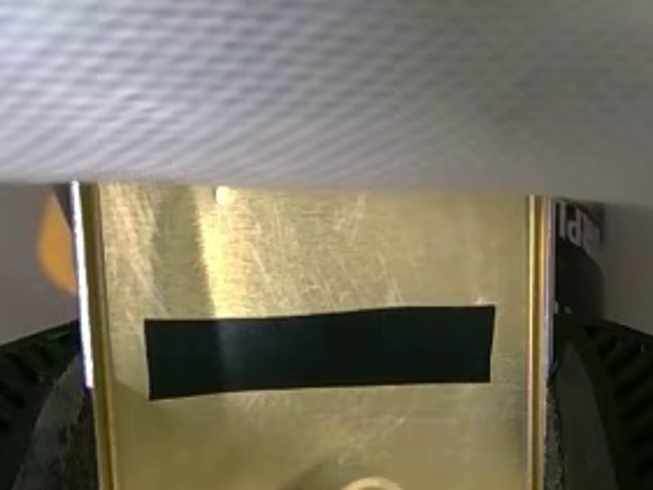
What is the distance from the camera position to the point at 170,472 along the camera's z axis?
109 mm

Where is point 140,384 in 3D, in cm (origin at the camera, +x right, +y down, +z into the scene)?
(-2.2, 1.6, 10.8)

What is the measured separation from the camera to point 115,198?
0.11 m

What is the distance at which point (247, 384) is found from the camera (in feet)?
0.35

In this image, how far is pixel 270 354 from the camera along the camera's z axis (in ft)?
0.35

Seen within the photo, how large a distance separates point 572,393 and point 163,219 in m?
0.05

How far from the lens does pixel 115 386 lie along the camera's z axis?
108 millimetres

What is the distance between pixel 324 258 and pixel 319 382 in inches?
0.58

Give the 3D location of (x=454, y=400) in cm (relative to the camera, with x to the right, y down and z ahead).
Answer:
(1.6, 1.9, 10.9)

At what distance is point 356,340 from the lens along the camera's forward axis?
10.8 centimetres

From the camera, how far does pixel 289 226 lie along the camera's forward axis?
0.11 m

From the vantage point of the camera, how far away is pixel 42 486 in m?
0.09

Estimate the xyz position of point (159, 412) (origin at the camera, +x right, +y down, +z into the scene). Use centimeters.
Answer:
(-1.9, 2.0, 10.8)

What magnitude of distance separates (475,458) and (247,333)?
32 millimetres

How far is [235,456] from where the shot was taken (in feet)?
0.36
